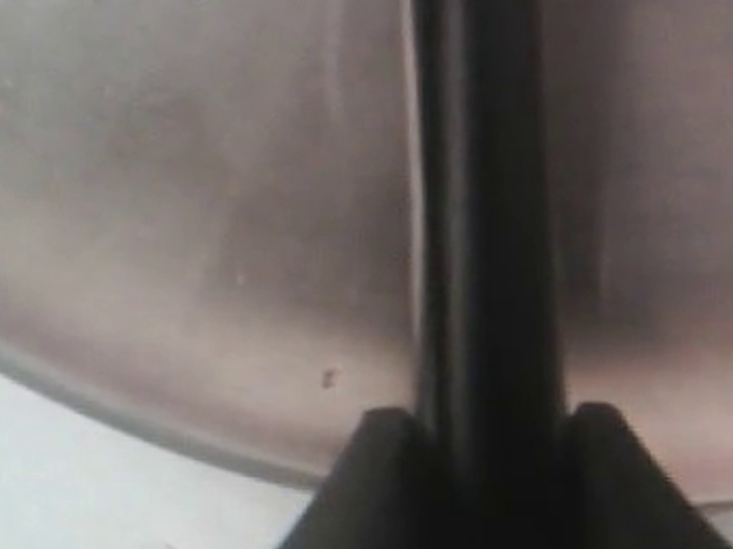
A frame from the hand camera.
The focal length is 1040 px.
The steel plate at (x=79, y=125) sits 13.6 cm from the camera.
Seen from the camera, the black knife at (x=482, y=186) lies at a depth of 11.6 cm.
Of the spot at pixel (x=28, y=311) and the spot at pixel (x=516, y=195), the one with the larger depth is the spot at pixel (x=28, y=311).
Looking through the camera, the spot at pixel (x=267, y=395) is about 14.1 cm away.
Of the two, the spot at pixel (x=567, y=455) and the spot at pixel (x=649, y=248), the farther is the spot at pixel (x=649, y=248).
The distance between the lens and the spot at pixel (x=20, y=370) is 14.8 cm.
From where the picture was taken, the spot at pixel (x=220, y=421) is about 14.2 cm away.
